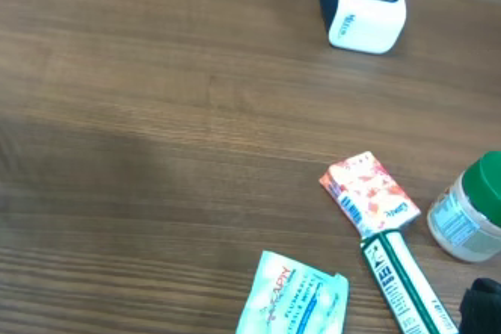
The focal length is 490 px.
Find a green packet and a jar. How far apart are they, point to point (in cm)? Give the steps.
Green packet: at (427, 327), depth ~ 35.6 cm
Jar: at (498, 200), depth ~ 37.4 cm
Gap in the image plane ~ 11.0 cm
Depth gap = 37.4 - 35.6 = 1.8 cm
Total distance = sqrt(gap in the image plane**2 + depth gap**2) = sqrt(11.0**2 + 1.8**2) = 11.1 cm
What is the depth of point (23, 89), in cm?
45.4
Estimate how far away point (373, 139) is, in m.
0.515
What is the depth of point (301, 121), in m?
0.509
